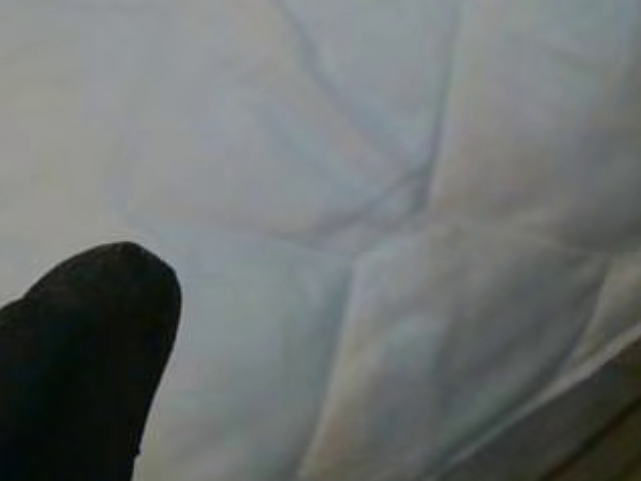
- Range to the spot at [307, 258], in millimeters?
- Its depth is about 293 millimeters.
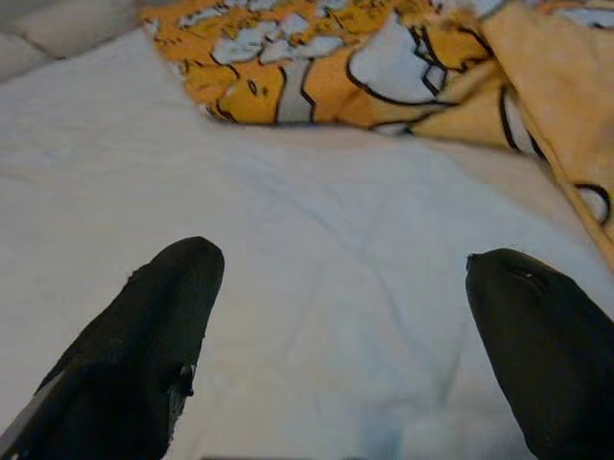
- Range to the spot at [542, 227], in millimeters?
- Its depth is about 317 millimeters.
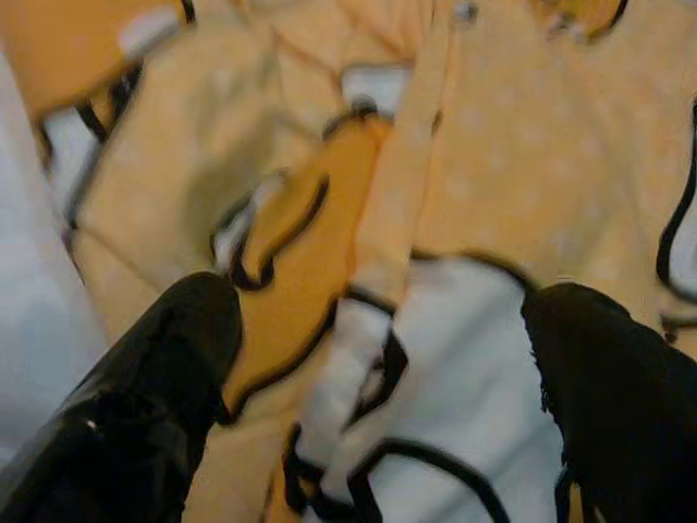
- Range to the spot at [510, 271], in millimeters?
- Its depth is about 164 millimeters.
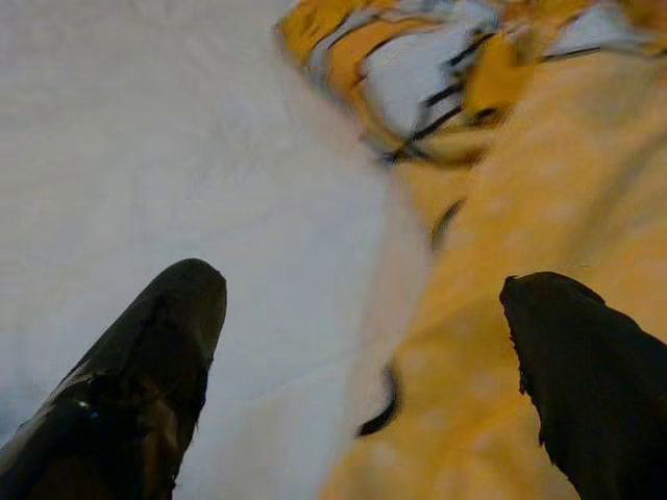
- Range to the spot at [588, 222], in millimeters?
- Its depth is about 176 millimeters.
